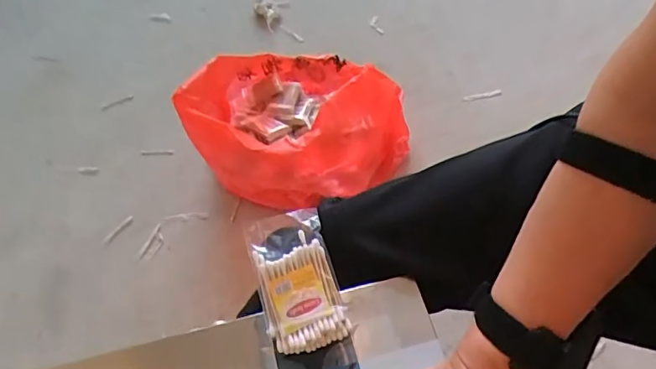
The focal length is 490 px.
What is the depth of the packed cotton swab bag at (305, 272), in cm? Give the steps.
Opposite edges: (272, 216), (314, 351)
Physical size: about 11.6 cm
Size in pixels = sqrt((314 - 272)^2 + (351 - 216)^2) = 141 px
Distance = focal length * physical size / size in pixels = 490 * 11.6 / 141 = 40.3 cm
